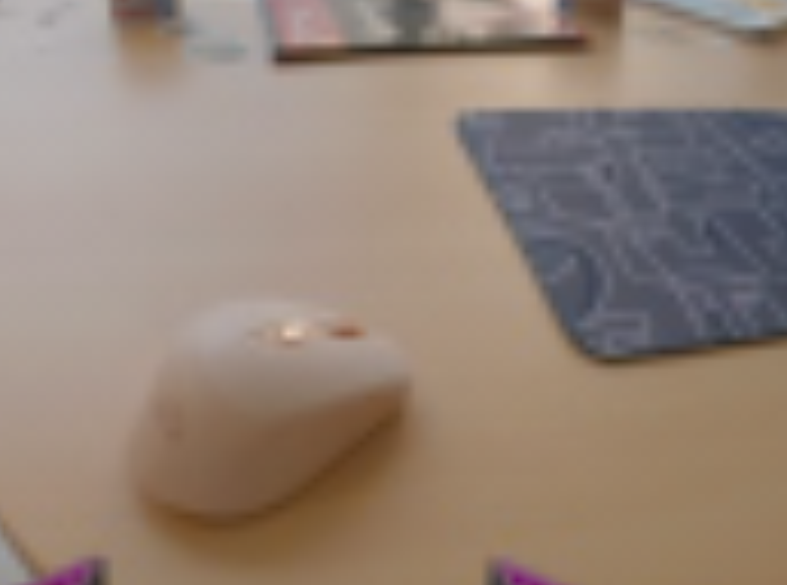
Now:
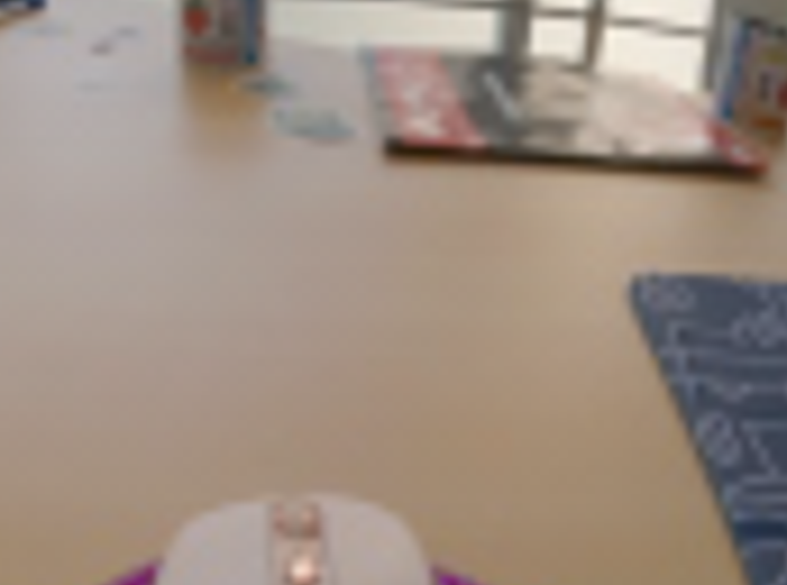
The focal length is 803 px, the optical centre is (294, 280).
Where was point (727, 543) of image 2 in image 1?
[519, 255]
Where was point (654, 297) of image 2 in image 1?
[475, 125]
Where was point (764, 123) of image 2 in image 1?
[593, 7]
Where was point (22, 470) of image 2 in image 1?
[28, 264]
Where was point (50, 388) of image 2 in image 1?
[41, 221]
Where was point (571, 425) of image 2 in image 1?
[403, 200]
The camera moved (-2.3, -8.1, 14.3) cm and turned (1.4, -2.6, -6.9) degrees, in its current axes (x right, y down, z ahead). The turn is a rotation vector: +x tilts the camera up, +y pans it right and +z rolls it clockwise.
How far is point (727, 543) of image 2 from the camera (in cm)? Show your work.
Same point in image 1: (519, 255)
Lens distortion: too large to triangulate
Depth by eye ~ 24.3 cm
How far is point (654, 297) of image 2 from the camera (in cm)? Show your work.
Same point in image 1: (475, 125)
Lens distortion: too large to triangulate
Depth by eye ~ 36.3 cm
